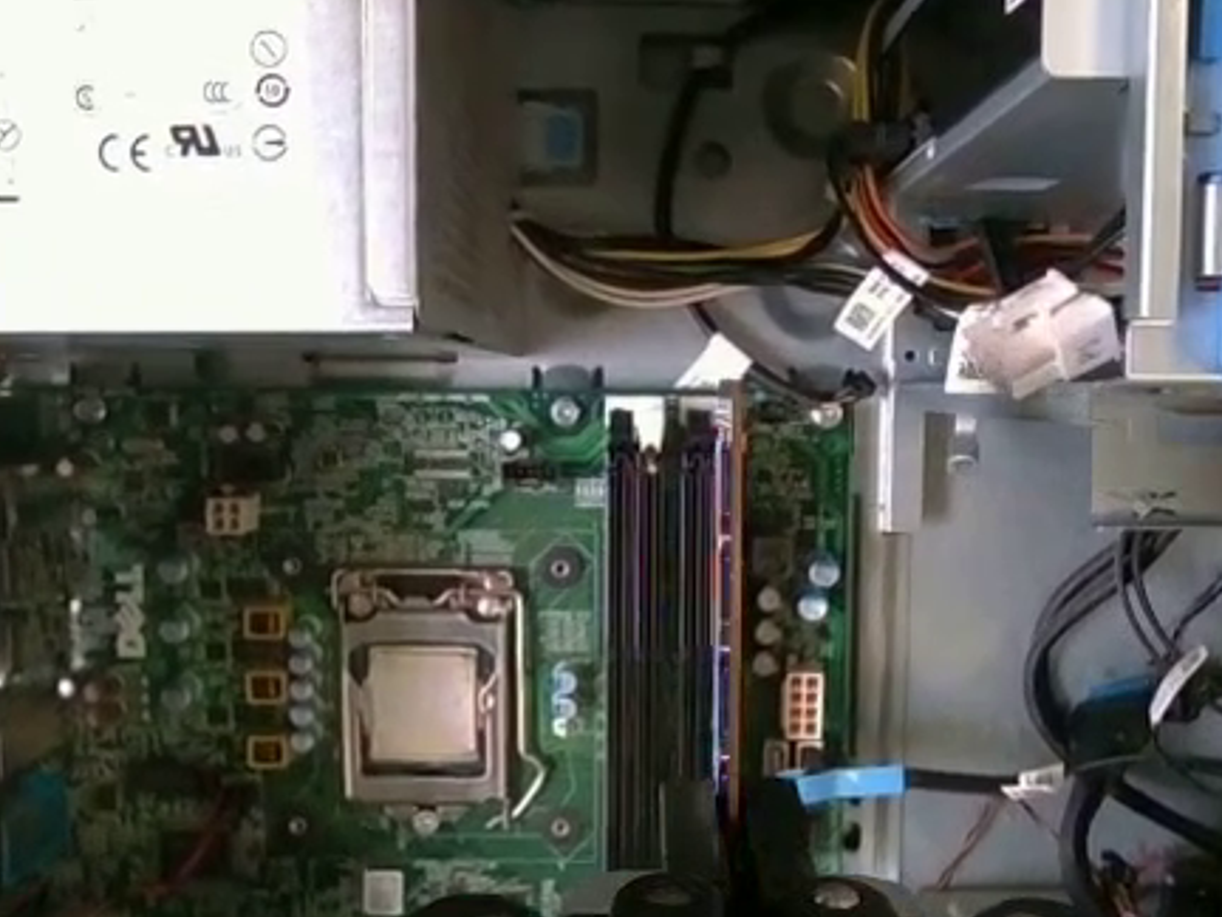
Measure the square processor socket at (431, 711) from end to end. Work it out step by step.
Real size: about 6.7 cm
Endpoints: (425, 570), (435, 804)
Size in pixels = sqrt((435 - 425)^2 + (804 - 570)^2) = 234 px
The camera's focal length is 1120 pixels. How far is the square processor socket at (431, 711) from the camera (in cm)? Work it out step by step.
Depth = focal length * real size / size in pixels = 1120 * 6.7 / 234 = 32.1 cm
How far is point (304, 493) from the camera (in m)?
0.31
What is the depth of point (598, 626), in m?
0.32
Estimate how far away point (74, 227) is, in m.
0.17
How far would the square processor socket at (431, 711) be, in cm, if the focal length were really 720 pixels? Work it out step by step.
Depth = focal length * real size / size in pixels = 720 * 6.7 / 234 = 20.6 cm
